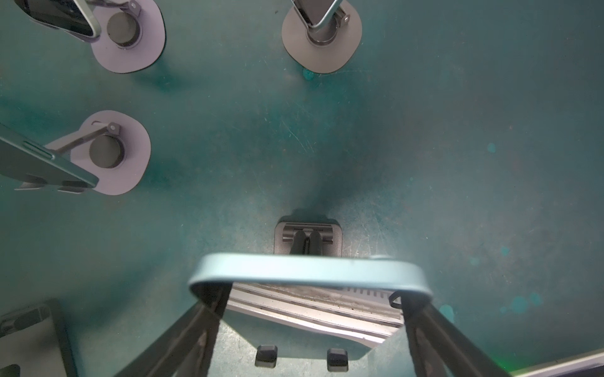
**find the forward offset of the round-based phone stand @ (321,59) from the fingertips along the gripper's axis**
About 202 millimeters.

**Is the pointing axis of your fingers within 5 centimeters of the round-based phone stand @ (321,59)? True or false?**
False.

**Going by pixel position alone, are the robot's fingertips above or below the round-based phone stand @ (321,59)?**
Below.

